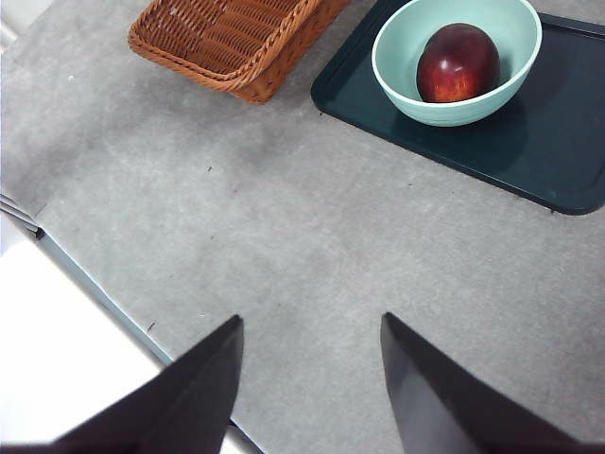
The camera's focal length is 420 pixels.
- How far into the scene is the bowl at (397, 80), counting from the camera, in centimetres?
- approximately 35.8 centimetres
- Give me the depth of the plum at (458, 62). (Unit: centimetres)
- approximately 31.4 centimetres
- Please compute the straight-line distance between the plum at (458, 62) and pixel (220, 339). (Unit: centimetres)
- approximately 28.8 centimetres
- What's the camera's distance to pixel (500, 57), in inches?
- approximately 13.6 inches
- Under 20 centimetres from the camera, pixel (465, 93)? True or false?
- false
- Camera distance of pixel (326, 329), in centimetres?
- approximately 31.8 centimetres
